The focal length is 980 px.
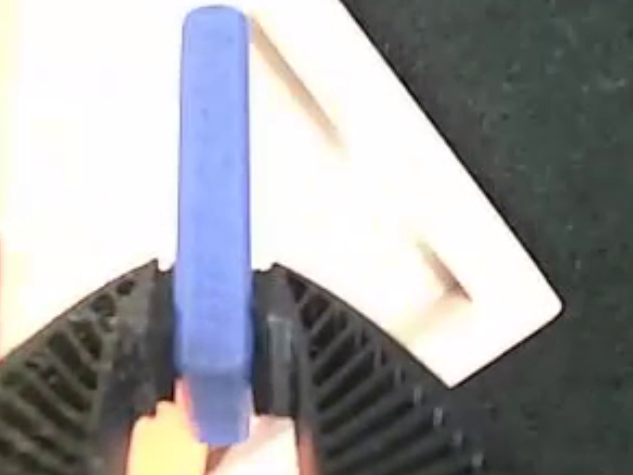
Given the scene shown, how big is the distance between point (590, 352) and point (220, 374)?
7.4 centimetres

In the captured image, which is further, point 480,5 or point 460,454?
point 480,5

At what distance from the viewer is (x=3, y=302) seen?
0.15m

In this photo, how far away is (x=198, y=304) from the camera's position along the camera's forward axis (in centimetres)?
11.9

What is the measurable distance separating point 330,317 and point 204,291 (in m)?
0.02

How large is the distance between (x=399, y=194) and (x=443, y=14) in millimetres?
27

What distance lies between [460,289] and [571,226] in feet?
0.07

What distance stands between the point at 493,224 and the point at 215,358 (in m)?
0.06

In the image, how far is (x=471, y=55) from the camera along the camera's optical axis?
0.14m

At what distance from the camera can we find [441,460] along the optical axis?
9.7 cm

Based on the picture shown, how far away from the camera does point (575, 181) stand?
6.06 inches

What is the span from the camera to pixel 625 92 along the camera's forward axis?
149 mm

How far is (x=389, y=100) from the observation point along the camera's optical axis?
144 millimetres

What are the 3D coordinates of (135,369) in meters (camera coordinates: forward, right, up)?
(0.111, -0.020, -0.015)

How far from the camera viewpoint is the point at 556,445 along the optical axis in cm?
17.2

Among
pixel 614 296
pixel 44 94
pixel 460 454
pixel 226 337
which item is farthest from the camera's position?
pixel 614 296

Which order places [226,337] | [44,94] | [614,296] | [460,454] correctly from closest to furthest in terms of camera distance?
[460,454] < [226,337] < [44,94] < [614,296]

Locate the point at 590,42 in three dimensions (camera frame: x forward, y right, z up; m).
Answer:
(0.146, 0.040, 0.029)

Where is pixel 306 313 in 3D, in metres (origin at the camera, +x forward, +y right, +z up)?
(0.121, -0.001, -0.009)

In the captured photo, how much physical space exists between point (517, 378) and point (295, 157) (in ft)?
0.18

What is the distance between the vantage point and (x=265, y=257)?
0.15 meters
